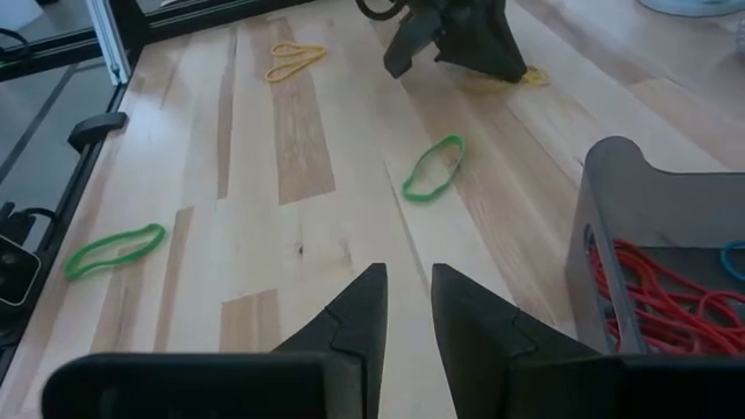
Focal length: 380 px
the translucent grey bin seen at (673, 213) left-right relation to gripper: right
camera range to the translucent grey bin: 208 mm
